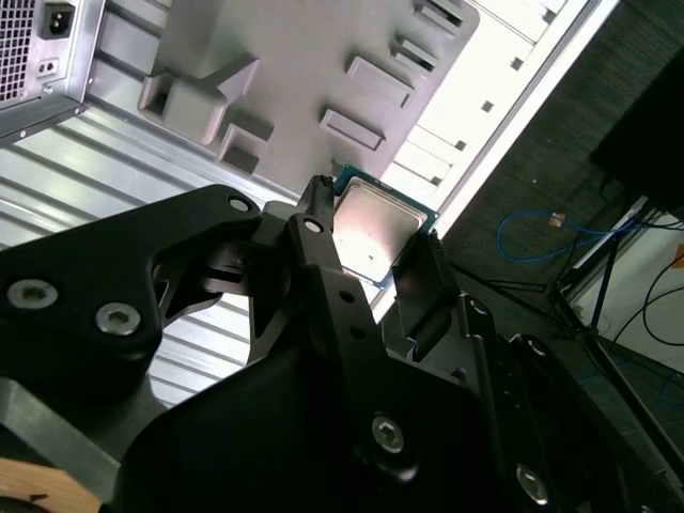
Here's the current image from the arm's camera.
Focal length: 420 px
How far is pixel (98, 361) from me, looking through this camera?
Roughly 6.0 cm.
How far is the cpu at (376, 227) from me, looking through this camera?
Roughly 15.6 cm.
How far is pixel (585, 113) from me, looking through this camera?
Roughly 118.4 cm.
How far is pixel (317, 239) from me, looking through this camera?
Roughly 10.6 cm.
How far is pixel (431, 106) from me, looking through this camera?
Roughly 37.1 cm.
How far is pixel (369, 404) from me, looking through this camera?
Roughly 6.7 cm.
